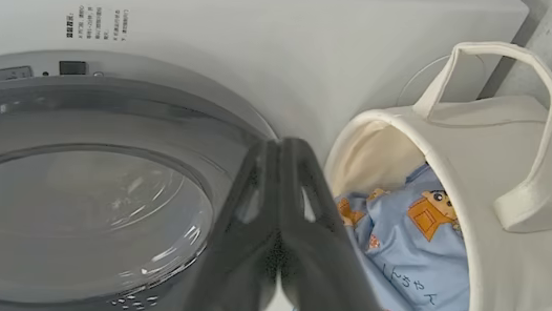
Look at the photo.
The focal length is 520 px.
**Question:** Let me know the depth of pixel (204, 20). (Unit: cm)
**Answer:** 46.0 centimetres.

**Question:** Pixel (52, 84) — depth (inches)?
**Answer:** 16.3 inches.

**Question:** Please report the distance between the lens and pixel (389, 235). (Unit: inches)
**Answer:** 20.3 inches.

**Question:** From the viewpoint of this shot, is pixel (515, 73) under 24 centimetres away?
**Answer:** No.

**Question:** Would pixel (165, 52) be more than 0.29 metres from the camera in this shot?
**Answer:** Yes.

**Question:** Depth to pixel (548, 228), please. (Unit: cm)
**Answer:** 42.2 centimetres.

